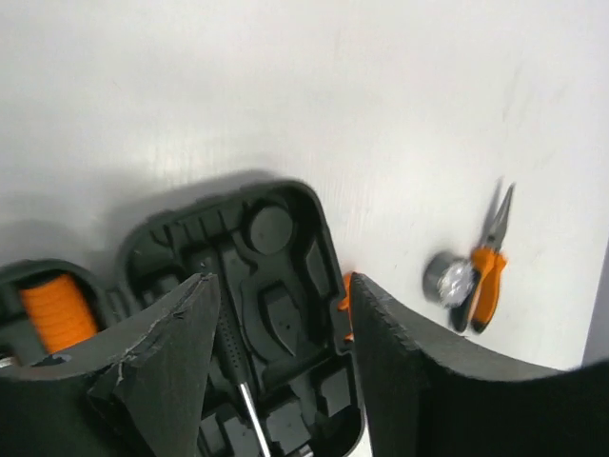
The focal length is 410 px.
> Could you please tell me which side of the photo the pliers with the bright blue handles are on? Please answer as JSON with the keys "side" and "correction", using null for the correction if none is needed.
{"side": "right", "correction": "The pliers' handles are orange and black, not bright blue."}
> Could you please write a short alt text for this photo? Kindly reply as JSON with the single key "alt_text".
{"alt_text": "A robot gripper's view of an open tool case on a white surface, with a few small items lying nearby."}
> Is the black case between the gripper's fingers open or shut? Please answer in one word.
Open
> Camera-wise, the pliers at column 486, row 271 or point column 333, row 220, which is closer?
point column 333, row 220
